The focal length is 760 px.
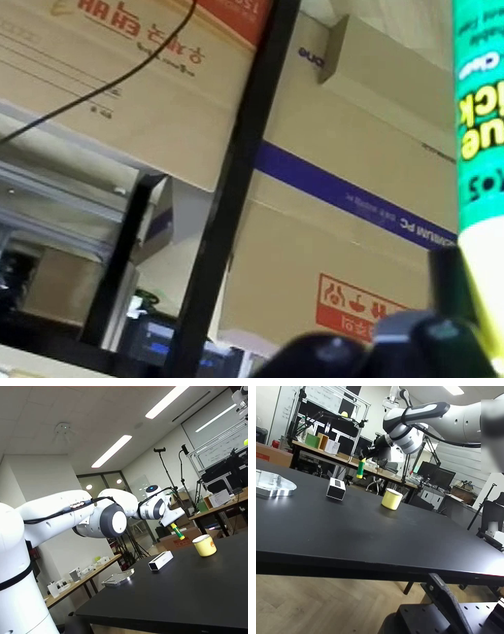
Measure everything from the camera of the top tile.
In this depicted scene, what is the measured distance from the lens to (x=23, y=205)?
106.03 inches

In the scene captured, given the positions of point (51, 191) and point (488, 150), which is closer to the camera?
point (488, 150)

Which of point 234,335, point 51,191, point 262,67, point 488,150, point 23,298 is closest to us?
point 488,150

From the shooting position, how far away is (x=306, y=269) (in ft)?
4.304

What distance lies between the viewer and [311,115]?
4.658ft

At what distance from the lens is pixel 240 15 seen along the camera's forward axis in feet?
4.583

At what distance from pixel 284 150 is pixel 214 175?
0.506ft

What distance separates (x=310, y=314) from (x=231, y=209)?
22.2cm

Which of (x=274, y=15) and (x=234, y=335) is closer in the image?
(x=234, y=335)

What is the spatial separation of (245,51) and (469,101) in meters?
1.241

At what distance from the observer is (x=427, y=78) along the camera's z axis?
60.48 inches

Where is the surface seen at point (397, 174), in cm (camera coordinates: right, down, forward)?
(28.6, -2.9, 147.3)

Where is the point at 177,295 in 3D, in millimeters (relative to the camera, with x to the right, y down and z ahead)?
(-160, 239, 1750)

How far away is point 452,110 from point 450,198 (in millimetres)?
182

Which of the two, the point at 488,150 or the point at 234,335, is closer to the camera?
the point at 488,150

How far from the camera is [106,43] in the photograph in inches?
49.87

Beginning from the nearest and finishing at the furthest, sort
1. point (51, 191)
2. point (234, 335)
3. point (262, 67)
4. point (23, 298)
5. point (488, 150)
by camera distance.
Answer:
point (488, 150) < point (234, 335) < point (262, 67) < point (51, 191) < point (23, 298)

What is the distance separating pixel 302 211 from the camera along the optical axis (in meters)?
1.348

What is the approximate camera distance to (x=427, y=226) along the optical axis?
1469mm

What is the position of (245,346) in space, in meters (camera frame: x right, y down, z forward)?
(-0.008, 0.258, 1.253)

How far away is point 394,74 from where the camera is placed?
4.921ft

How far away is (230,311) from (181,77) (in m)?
0.396

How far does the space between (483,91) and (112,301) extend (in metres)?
1.828
